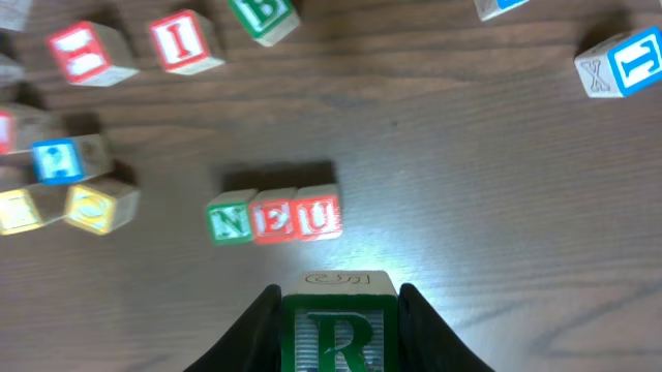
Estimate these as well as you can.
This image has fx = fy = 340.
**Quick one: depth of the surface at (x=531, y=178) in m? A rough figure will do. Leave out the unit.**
0.25

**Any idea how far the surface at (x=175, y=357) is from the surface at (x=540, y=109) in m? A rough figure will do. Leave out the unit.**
0.36

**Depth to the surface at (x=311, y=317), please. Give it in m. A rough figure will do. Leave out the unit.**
0.08

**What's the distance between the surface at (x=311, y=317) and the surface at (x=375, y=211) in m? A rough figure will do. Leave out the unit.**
0.18

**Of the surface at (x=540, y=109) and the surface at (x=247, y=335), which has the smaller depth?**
surface at (x=247, y=335)

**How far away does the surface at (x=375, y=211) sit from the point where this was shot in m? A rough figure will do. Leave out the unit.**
0.26

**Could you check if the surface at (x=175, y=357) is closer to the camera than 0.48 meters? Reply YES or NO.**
YES

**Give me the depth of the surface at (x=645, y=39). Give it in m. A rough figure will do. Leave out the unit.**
0.19

